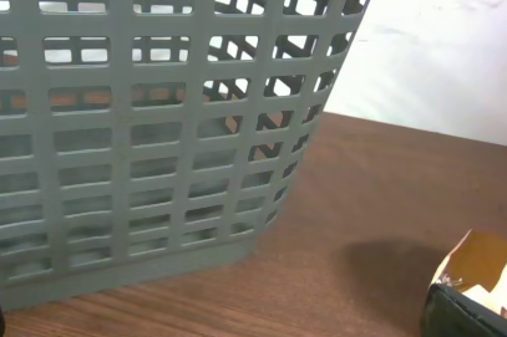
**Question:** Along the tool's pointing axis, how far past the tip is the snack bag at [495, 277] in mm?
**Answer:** About 171 mm.

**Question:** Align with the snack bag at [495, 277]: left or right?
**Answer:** Right.

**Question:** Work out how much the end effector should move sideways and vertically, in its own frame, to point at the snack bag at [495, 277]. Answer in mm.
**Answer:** Right by 213 mm, down by 140 mm.

